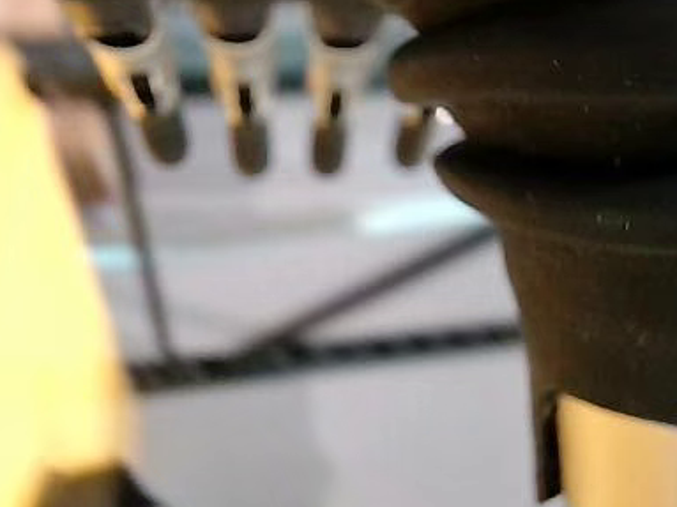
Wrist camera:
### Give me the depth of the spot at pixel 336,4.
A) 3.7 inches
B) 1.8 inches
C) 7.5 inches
A

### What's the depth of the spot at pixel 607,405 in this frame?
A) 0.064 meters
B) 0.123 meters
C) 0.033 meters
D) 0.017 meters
A

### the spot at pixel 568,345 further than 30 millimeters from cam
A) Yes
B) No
A

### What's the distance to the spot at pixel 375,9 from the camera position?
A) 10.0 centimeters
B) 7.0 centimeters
A

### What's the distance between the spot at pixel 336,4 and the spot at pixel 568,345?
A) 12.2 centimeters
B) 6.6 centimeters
B

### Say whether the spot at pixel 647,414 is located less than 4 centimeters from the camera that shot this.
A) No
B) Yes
A

